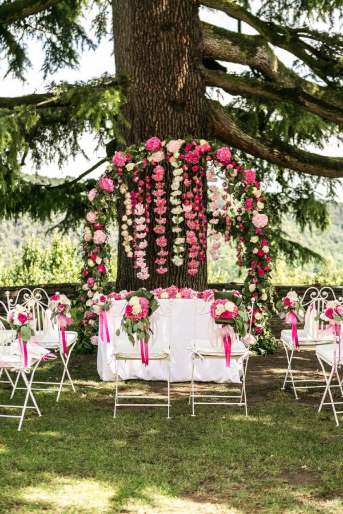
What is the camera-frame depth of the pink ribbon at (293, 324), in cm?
538.3
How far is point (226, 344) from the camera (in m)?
4.848
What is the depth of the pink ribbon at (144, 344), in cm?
477.3
